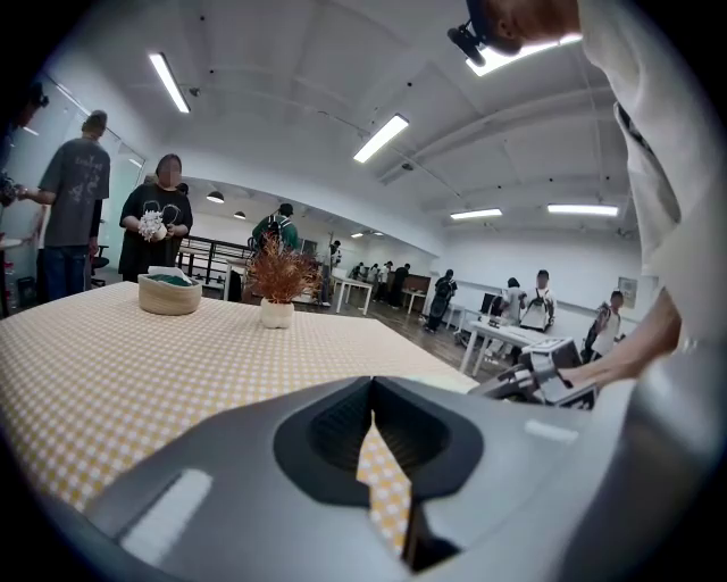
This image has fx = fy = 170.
* **small pot position in the image:** (276, 315)
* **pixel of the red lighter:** no red lighter in view
